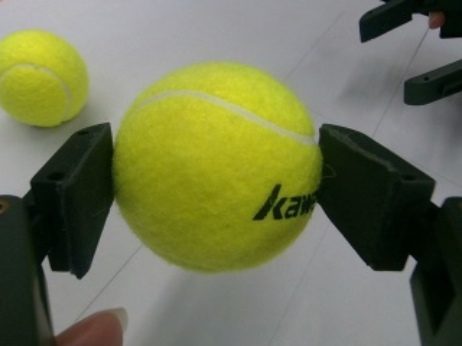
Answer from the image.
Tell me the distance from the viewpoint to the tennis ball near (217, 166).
Approximately 6.7 cm.
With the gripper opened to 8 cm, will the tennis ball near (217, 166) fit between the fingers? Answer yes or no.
Yes
